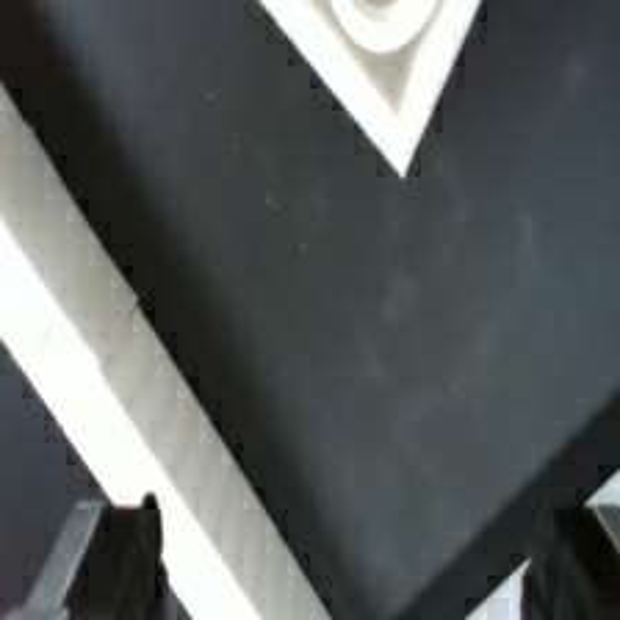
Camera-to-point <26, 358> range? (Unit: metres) Point <26, 358> sits about 0.142 m away.
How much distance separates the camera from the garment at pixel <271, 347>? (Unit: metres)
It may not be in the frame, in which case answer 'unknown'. unknown
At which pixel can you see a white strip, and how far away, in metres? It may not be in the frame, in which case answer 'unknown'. <112, 361>, 0.148 m
